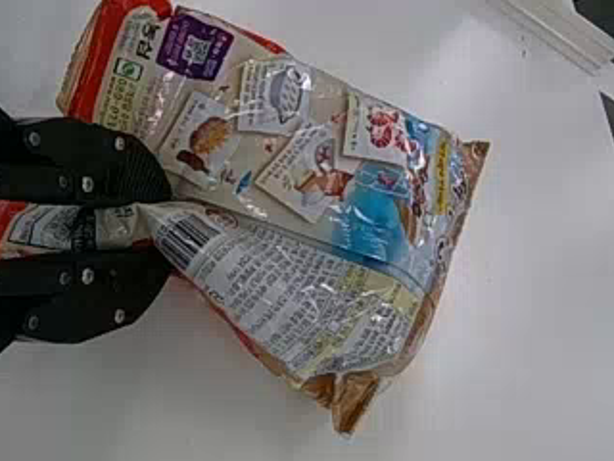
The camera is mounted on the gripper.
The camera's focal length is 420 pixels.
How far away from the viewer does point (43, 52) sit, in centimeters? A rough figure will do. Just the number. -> 22
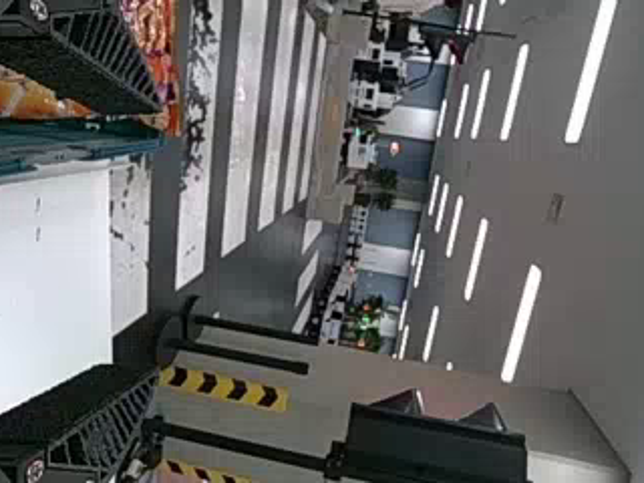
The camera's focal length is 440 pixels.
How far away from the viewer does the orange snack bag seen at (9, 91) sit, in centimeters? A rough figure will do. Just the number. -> 37
